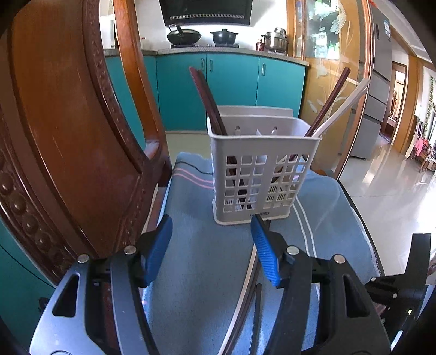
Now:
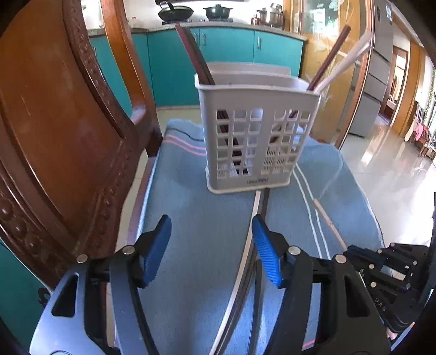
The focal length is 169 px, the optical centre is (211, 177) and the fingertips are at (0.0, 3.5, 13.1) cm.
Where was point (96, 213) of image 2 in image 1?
[119, 243]
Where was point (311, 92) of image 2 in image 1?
[310, 137]
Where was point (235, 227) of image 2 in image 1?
[238, 256]
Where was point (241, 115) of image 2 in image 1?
[247, 161]
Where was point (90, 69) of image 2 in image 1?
[111, 107]
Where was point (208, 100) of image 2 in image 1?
[219, 147]
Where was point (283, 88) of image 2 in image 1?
[285, 136]
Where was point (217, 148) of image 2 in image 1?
[225, 188]
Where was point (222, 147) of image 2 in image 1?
[229, 186]
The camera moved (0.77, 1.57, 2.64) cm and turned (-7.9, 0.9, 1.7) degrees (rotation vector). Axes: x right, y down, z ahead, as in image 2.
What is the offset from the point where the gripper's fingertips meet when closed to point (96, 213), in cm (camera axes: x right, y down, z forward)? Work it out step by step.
Same point in image 1: (119, 243)
Lens distortion: too large to triangulate
Depth by eye ≈ 12.7 cm
Right of the camera ≈ -10.6 cm
Down from the camera ≈ 3.3 cm
Offset = (right, down, depth) - fingertips = (-10.6, 3.3, 12.7) - (0.0, 3.5, 13.1) = (-10.6, -0.2, -0.4) cm
If I closed now, would that point be between the fingertips? no
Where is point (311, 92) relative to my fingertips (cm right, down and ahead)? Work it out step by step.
Same point in image 1: (310, 137)
Lens distortion: too large to triangulate
Depth by eye ≈ 14.0 cm
Right of the camera ≈ 10.7 cm
Down from the camera ≈ -9.0 cm
Offset = (right, down, depth) - fingertips = (10.7, -9.0, 14.0) - (0.0, 3.5, 13.1) = (10.7, -12.5, 0.9) cm
If I closed now, would that point be between the fingertips? no
